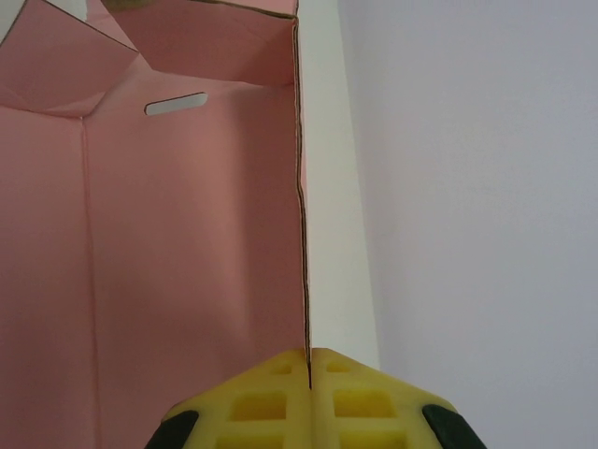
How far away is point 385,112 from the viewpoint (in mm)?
467

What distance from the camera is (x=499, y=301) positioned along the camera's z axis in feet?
1.491

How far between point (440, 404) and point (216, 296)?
9.7 cm

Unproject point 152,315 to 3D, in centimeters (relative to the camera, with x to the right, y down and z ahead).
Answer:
(-5.7, 3.5, 14.1)

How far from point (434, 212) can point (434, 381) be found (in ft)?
0.800

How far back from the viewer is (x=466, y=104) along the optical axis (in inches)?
16.74

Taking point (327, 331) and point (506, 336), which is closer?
point (327, 331)

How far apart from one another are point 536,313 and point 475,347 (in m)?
0.088

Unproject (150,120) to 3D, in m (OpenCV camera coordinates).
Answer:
(-0.060, -0.042, 0.145)

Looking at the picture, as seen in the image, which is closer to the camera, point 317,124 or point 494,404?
point 317,124

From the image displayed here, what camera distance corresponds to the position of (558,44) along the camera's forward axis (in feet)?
1.256

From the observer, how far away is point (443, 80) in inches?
16.98

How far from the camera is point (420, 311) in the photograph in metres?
0.504

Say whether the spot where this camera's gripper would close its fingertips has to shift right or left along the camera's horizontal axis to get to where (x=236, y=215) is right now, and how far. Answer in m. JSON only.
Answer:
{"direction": "left", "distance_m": 0.026}

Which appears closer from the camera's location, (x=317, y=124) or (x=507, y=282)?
(x=317, y=124)

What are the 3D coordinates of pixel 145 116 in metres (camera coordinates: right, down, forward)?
(-0.062, -0.043, 0.145)

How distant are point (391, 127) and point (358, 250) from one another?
0.540 ft

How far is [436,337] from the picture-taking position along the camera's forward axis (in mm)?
501

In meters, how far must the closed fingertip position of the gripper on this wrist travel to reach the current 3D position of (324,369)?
0.016

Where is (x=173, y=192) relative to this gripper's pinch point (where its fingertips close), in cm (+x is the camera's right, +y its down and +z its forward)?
(-5.1, -4.8, 4.9)

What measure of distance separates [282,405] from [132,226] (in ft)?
0.336

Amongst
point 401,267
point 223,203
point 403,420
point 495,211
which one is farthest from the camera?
point 401,267

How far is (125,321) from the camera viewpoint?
0.461 feet

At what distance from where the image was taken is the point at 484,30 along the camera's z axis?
1.330 ft

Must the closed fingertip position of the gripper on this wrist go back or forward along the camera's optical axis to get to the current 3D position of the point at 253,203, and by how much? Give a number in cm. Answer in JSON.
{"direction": "forward", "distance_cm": 5.0}

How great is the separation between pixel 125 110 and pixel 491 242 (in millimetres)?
431

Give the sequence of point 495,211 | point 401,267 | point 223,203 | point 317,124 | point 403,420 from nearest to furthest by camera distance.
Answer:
1. point 403,420
2. point 223,203
3. point 317,124
4. point 495,211
5. point 401,267
